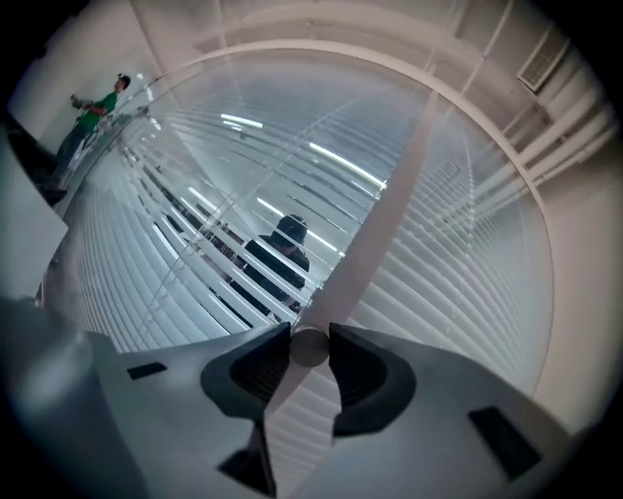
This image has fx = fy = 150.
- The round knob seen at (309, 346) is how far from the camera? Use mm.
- The round knob seen at (309, 346) sits about 104 mm away.
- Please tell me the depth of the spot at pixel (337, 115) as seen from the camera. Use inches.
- I'd say 9.4 in.
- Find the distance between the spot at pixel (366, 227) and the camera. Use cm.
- Somewhere near 14.5 cm.
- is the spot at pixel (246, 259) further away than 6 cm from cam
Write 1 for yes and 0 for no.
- 1
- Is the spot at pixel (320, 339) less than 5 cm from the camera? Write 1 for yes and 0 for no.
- 0
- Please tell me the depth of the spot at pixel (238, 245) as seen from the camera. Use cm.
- Somewhere near 16.0 cm.
